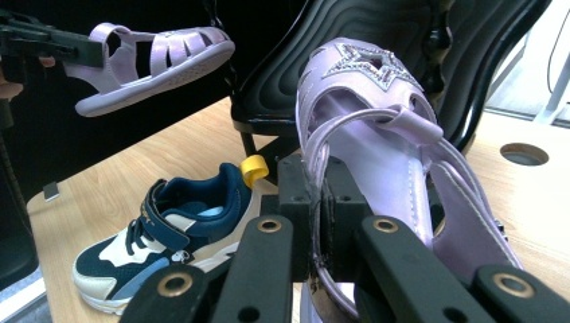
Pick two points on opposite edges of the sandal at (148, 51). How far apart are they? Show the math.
Actual size: about 14.4 cm
Endpoints: (79, 77), (214, 28)
Apparent size = sqrt((214 - 79)^2 + (77 - 28)^2) = 144 px
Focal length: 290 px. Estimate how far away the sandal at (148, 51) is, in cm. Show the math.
Distance from the camera = focal length * actual size / apparent size = 290 * 14.4 / 144 = 29.0 cm
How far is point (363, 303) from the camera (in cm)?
7.0
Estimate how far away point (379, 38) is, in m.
0.330
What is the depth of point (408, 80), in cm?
12.0
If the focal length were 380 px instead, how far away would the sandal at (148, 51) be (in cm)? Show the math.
Distance from the camera = focal length * actual size / apparent size = 380 * 14.4 / 144 = 38.0 cm
